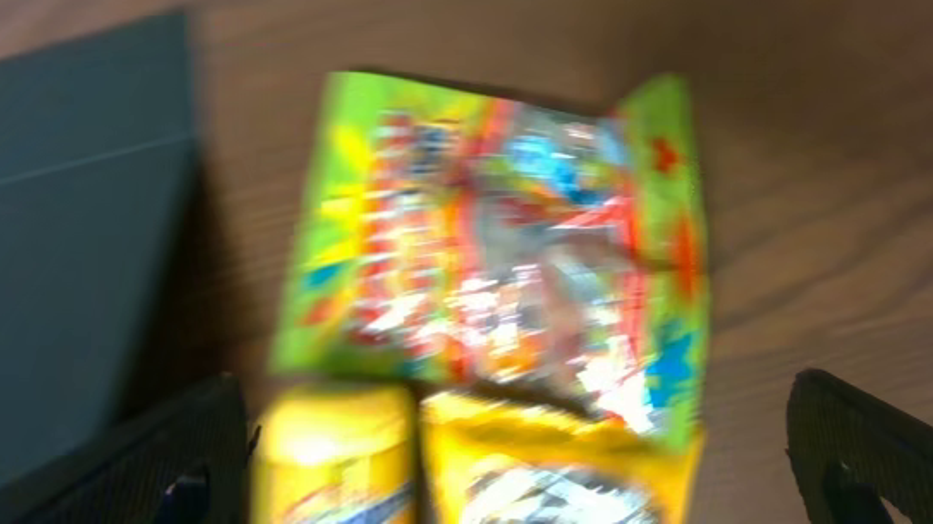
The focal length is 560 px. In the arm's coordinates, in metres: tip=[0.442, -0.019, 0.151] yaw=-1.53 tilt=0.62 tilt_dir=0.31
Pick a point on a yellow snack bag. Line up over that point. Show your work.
Yellow snack bag: at (526, 464)
Going straight down, the gripper lands at: (573, 353)
Offset right in the image ~ -0.018 m
Offset up in the image ~ -0.042 m
Image right, in the arm's axes = (cos(yaw), sin(yaw)) = (cos(-1.53), sin(-1.53)) = (0.041, -0.999)
Image up, in the arm's axes = (-sin(yaw), cos(yaw)) = (0.999, 0.041)
Move = offset right * image right + offset up * image up = -0.018 * (0.041, -0.999) + (-0.042) * (0.999, 0.041) = (-0.043, 0.016) m
New position = tip + move = (0.442, -0.019) + (-0.043, 0.016) = (0.399, -0.003) m
Length of the move = sqrt((-0.043)**2 + 0.016**2) = 0.046 m
Already lined up (within 0.02 m)? 0.046 >= 0.02, so no
